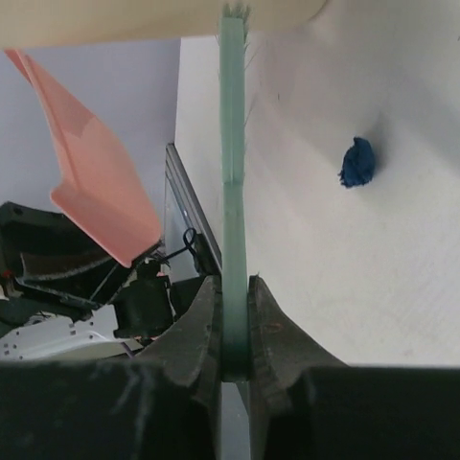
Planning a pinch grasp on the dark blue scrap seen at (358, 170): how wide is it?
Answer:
20 millimetres
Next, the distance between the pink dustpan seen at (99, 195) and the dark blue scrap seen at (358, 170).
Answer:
158 millimetres
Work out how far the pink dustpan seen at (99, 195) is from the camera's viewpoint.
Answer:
248 millimetres
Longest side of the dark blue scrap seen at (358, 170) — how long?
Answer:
29 millimetres
